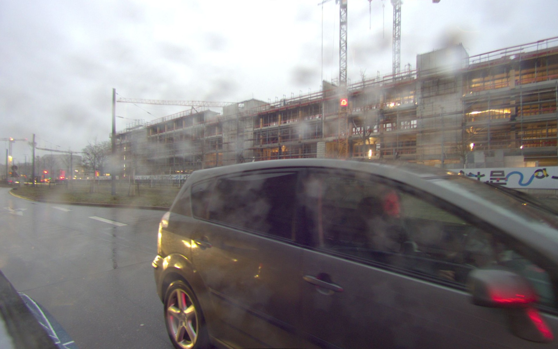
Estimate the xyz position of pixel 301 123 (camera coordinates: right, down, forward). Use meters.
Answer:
(5.27, -9.49, 56.62)

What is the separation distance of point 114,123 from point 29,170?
148ft

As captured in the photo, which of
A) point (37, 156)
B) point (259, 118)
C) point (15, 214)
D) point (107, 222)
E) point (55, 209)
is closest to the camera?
point (107, 222)

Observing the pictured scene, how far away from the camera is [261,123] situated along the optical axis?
2527 inches

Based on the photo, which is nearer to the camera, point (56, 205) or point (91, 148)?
point (56, 205)

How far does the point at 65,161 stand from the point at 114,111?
50.3 feet

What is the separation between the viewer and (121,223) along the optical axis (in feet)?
30.8

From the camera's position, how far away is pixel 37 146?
54263mm

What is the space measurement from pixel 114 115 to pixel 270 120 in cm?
4477

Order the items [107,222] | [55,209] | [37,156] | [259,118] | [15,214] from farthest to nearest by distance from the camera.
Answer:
1. [259,118]
2. [37,156]
3. [55,209]
4. [15,214]
5. [107,222]

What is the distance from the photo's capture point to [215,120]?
75879 mm

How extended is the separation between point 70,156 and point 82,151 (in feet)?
33.5

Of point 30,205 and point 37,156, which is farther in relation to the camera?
point 37,156

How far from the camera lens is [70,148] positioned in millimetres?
37183

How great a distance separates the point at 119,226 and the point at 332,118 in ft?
155

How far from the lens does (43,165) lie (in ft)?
168

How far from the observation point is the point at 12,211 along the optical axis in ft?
43.2

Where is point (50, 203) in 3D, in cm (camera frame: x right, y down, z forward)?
(-1308, 169, 1690)

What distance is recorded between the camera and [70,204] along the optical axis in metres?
15.6

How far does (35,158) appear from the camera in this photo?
2131 inches

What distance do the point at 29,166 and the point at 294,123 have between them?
174ft

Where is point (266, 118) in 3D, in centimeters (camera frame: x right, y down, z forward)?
(-181, -1218, 6635)

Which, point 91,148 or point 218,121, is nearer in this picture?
point 91,148
